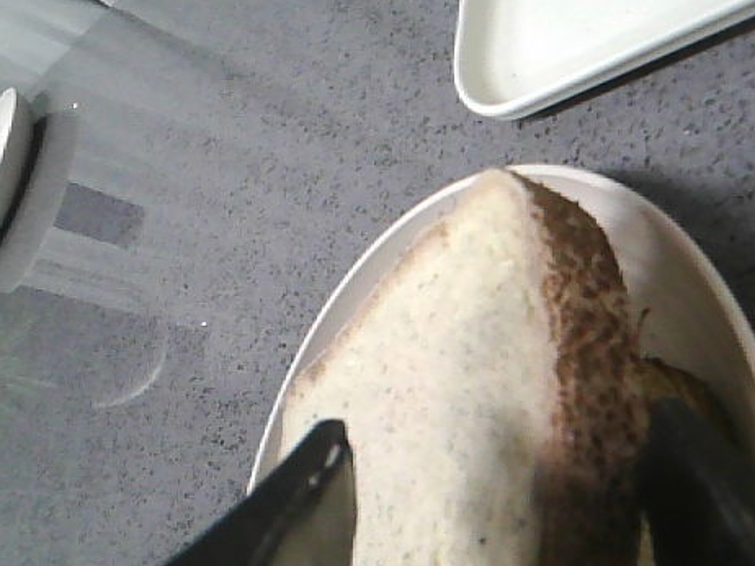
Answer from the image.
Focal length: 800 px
Question: The top bread slice near (x=482, y=377): nearer than 6 cm to the end effector's fingertips?
A. No
B. Yes
Answer: B. Yes

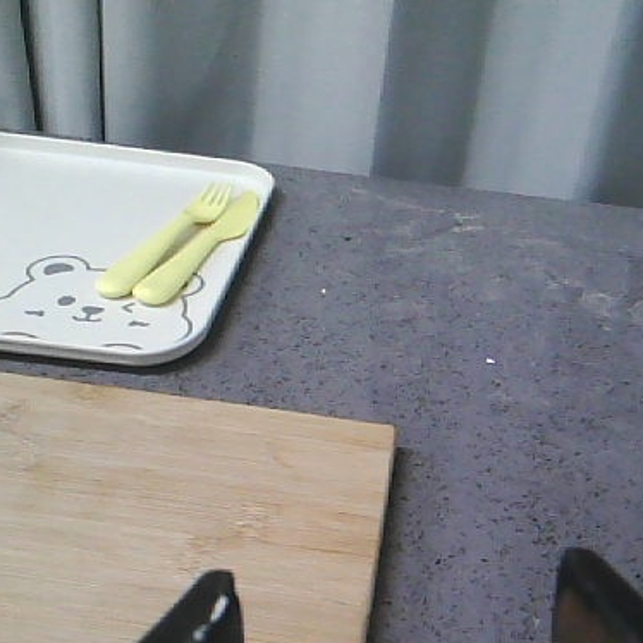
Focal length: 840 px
Question: The wooden cutting board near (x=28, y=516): nearer than 20 cm to the end effector's fingertips?
A. No
B. Yes
Answer: A. No

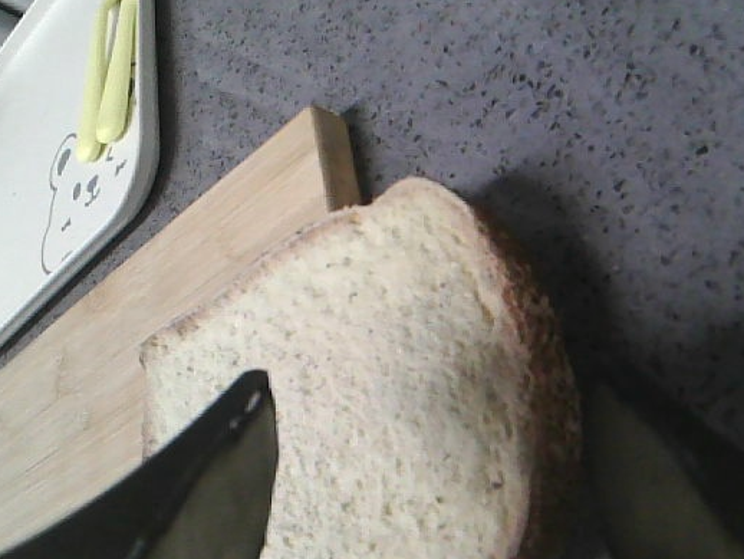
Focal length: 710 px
Question: The wooden cutting board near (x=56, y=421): nearer than 10 cm to the end effector's fingertips?
A. No
B. Yes
Answer: A. No

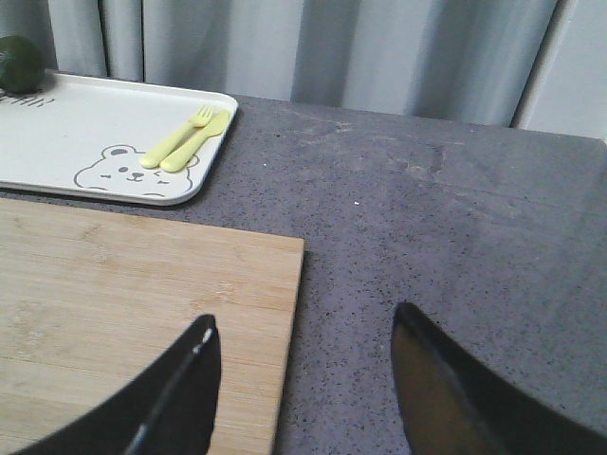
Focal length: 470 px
Question: The wooden cutting board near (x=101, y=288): nearer than 47 cm to the end effector's fingertips?
A. No
B. Yes
Answer: B. Yes

